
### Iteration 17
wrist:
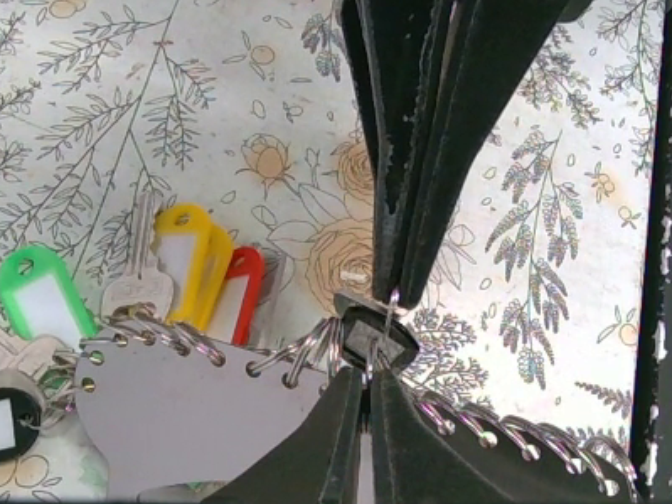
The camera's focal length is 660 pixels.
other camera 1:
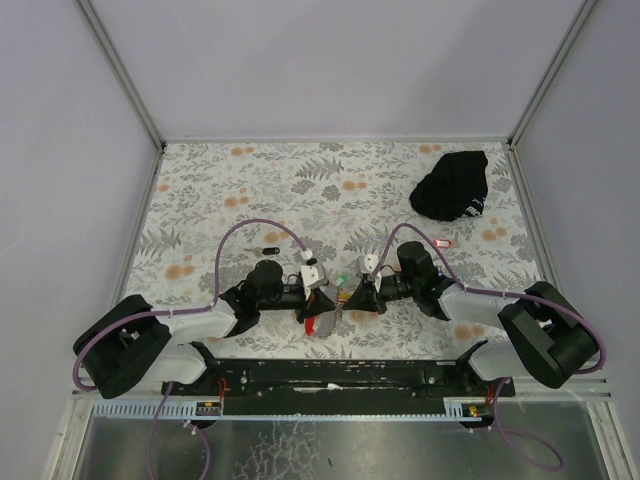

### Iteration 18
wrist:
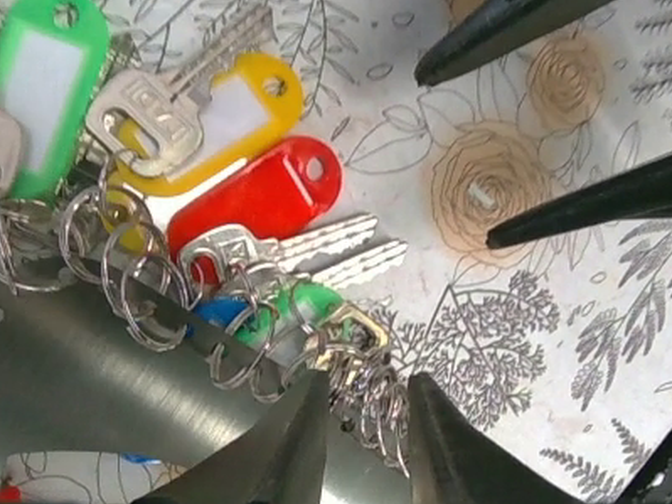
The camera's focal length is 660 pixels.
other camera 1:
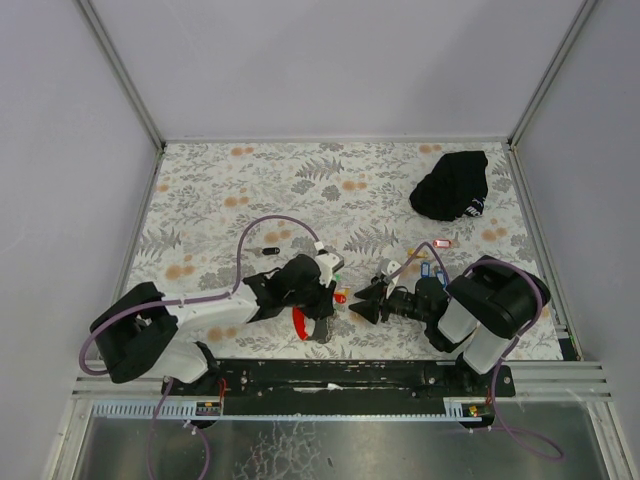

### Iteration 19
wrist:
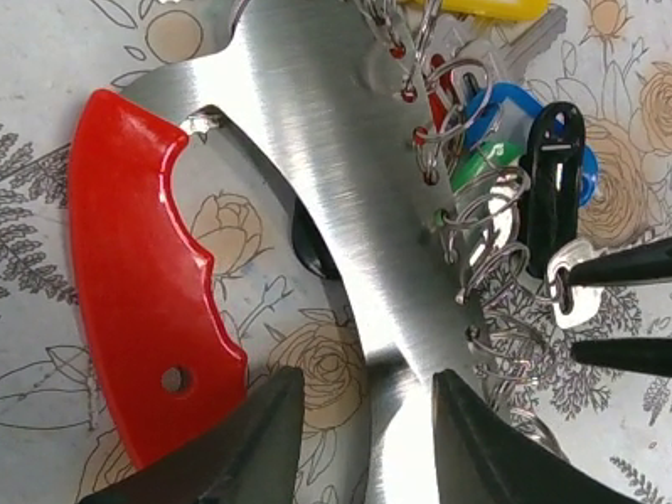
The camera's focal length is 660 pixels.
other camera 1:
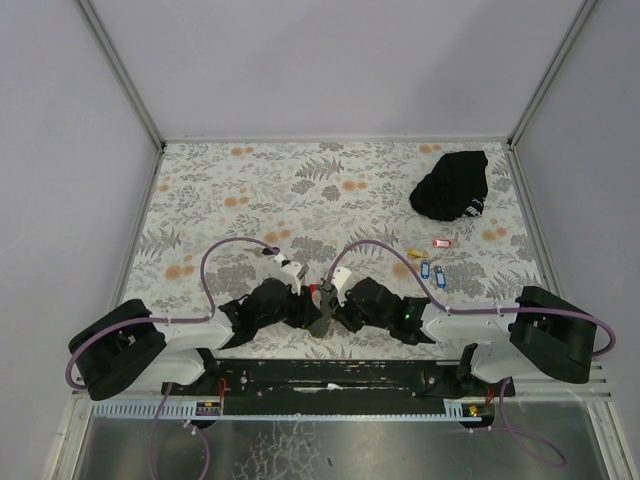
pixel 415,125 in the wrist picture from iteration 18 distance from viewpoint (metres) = 0.181
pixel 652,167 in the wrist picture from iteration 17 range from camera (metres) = 0.269
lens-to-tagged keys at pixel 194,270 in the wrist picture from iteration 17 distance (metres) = 0.219
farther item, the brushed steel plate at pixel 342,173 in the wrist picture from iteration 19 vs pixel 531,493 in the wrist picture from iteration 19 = brushed steel plate at pixel 342,173 in the wrist picture from iteration 19
